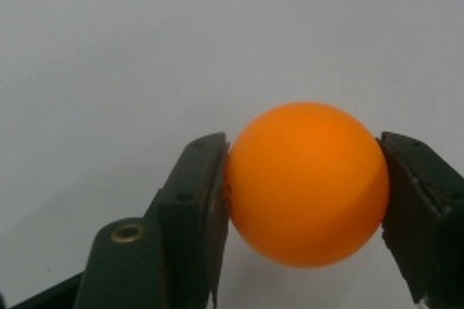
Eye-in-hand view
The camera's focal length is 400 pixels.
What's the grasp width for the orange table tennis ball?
3.4 centimetres

